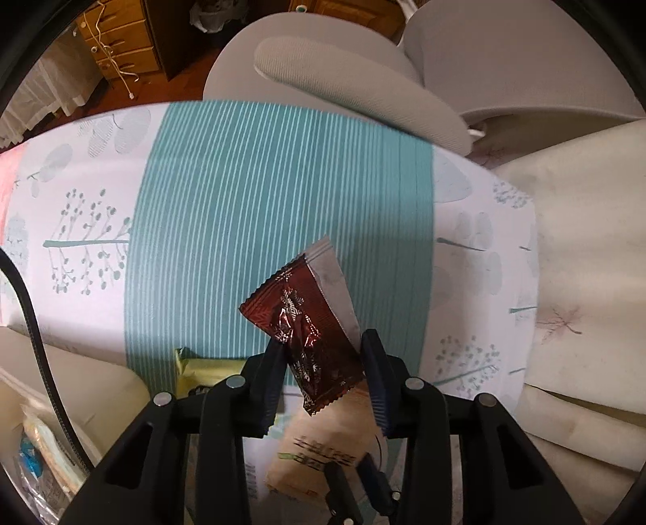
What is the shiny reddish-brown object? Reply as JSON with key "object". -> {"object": "snack packet"}
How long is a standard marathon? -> About 42.2 km
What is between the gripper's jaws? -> A small wrapped packet
In terms of distance from the camera, does the tablecloth at (x=250, y=202) exceed the red snack packet at (x=310, y=334)? Write 1 for yes and 0 for no. -> 1
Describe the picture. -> A black gripper holds a small shiny wrapped packet above a table with a teal-striped, plant-patterned cloth, with a grey chair behind it.
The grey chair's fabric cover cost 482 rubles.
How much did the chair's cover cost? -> 482 rubles
